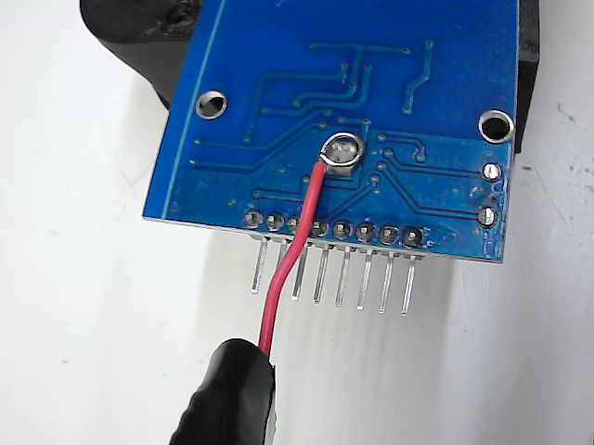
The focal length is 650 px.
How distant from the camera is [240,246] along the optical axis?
0.231 metres

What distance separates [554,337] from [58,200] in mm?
207

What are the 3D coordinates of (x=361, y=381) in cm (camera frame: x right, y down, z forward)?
(1.6, 5.2, 20.7)

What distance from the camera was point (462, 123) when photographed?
0.142 m

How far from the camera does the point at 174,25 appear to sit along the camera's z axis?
6.87 inches

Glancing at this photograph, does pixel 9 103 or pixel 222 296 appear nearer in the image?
pixel 222 296

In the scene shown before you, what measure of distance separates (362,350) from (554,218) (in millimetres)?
80

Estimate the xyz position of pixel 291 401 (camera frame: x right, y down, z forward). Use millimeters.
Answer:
(-8, 60, 211)

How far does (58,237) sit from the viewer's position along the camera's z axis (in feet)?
0.833

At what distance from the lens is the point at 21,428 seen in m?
0.235

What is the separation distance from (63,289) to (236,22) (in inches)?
5.63

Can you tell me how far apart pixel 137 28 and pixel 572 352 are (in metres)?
0.172

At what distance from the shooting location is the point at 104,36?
17.9 centimetres

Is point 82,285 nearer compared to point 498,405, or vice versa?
point 498,405

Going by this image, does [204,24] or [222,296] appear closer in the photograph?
[204,24]

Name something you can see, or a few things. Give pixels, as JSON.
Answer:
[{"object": "ring terminal", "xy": [341, 149]}, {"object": "red wire", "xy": [294, 250]}]

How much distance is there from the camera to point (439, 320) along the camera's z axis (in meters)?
0.207

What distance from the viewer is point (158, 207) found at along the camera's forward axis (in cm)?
15.4
